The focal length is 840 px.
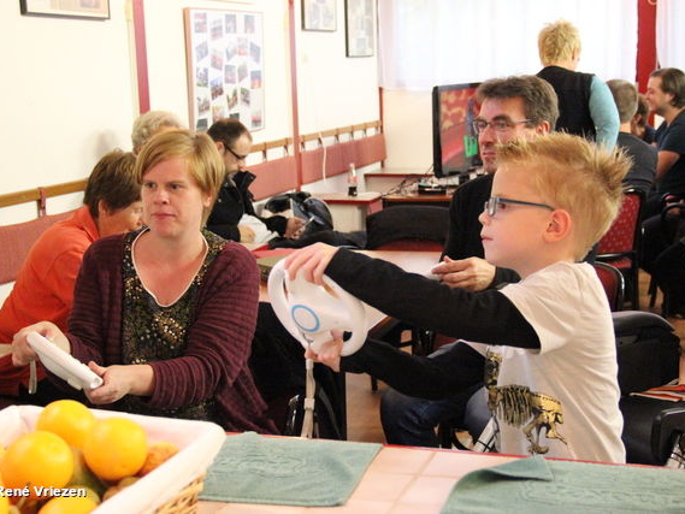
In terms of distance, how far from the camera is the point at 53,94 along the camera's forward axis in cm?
348

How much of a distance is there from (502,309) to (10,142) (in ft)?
8.01

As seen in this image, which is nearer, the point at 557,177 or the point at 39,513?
the point at 39,513

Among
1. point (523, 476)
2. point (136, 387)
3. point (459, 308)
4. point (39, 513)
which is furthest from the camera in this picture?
point (136, 387)

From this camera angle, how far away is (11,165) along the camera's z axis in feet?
10.7

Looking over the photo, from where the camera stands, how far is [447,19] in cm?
714

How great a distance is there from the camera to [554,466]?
1198 mm

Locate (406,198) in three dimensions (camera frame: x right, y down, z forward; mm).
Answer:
(403, -372, 5304)

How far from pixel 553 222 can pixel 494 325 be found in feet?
0.88

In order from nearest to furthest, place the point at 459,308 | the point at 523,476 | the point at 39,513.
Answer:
the point at 39,513
the point at 523,476
the point at 459,308

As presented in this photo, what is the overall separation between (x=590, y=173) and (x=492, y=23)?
232 inches

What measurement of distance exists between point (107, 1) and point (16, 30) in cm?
62

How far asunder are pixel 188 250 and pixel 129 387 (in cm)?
43

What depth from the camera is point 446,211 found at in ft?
12.4

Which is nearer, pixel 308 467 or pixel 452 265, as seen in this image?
pixel 308 467

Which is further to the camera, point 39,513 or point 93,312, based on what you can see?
point 93,312

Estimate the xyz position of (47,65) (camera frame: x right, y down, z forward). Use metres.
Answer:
(-1.20, -0.78, 3.43)

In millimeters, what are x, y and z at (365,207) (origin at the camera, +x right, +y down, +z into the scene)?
(154, -333, 5674)

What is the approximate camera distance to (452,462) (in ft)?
4.12

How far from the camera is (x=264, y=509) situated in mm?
1140

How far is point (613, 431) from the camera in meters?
1.57

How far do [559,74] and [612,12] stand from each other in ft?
9.97

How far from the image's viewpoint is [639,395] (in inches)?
93.4
